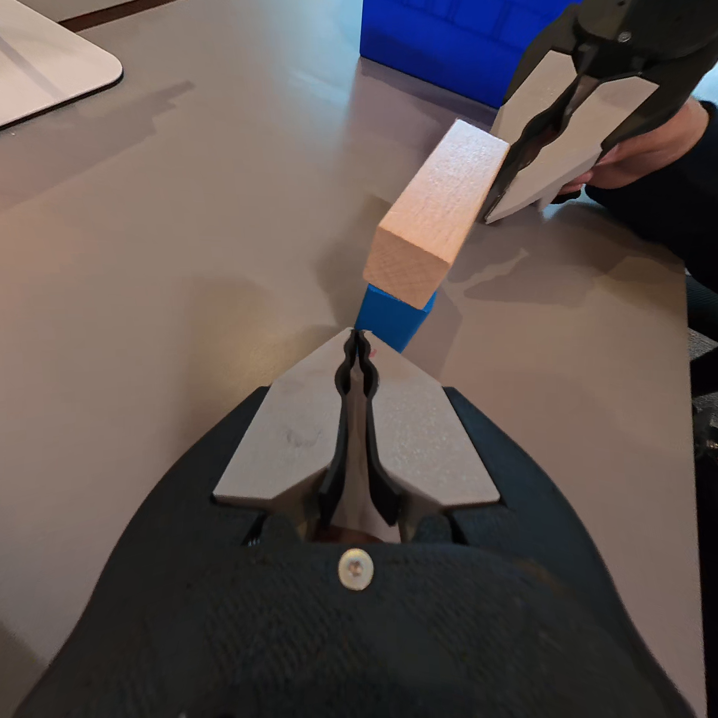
Relative to pixel (50, 516), pixel (43, 244) is further back by 51 mm.
Of the two, pixel (482, 187) and pixel (626, 178), the farther is pixel (626, 178).
Of pixel (551, 324) and pixel (132, 459), the one nearer the lens is pixel (132, 459).
From the look of it, pixel (63, 422) is 140 mm from the camera.
